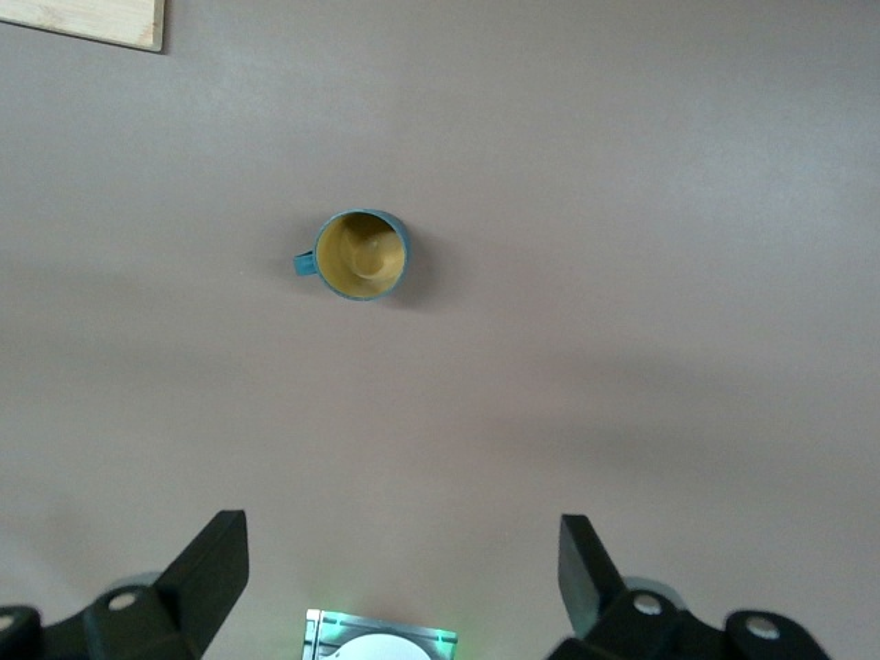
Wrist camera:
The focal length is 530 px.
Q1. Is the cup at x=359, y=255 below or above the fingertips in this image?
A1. above

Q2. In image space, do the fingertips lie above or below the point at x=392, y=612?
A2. above

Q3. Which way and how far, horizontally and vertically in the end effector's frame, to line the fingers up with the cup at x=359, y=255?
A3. left by 7.4 cm and up by 9.4 cm

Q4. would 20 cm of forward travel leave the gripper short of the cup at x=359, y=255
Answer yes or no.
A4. yes

